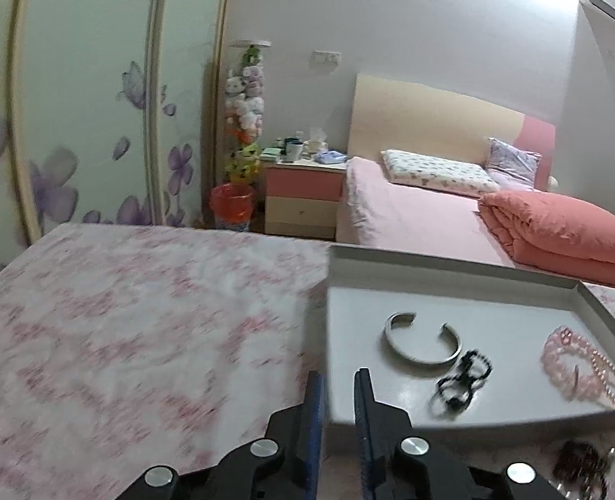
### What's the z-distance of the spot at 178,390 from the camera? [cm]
It's 20.7cm away.

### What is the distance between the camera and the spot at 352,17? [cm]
179.6cm or so.

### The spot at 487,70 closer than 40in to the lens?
No

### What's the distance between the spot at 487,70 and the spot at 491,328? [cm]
approx 226.6cm

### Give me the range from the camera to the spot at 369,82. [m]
That's 1.937m.

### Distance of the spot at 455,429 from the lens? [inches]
I'd say 6.2in.

